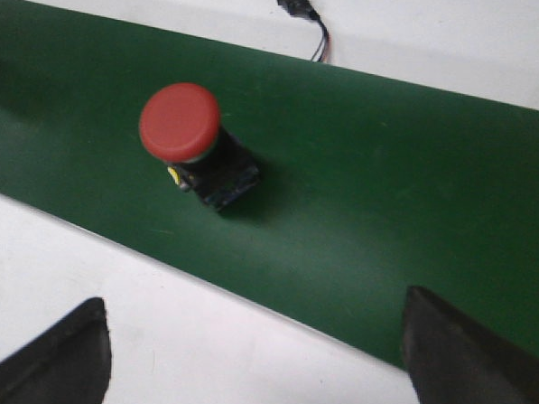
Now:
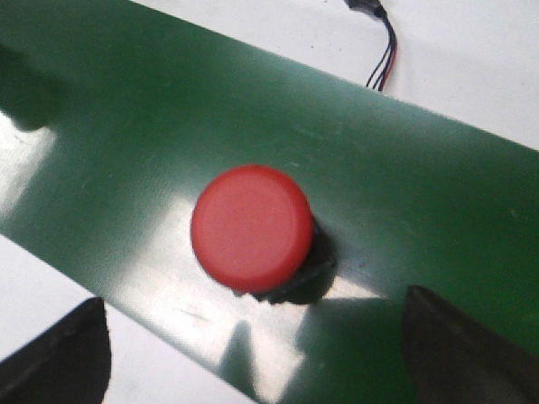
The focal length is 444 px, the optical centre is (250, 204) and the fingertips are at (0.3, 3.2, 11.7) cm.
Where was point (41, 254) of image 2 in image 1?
[38, 205]
